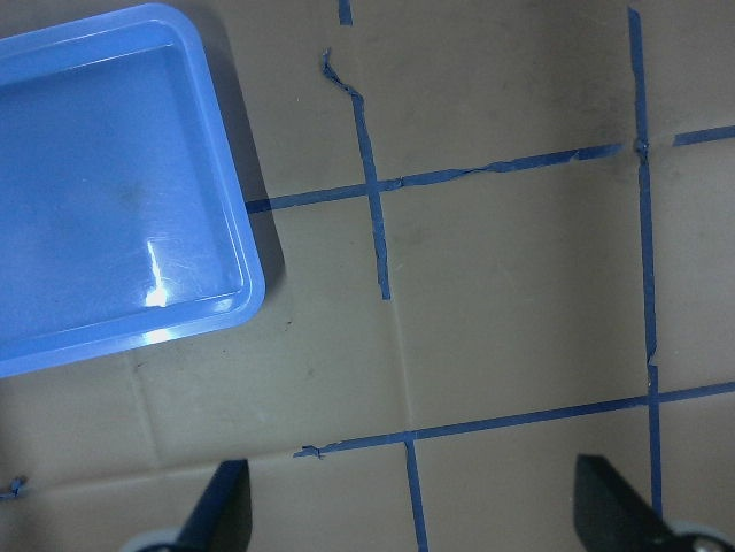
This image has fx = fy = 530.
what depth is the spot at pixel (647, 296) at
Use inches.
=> 19.3 in
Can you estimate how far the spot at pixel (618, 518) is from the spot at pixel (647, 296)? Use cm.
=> 42.3 cm
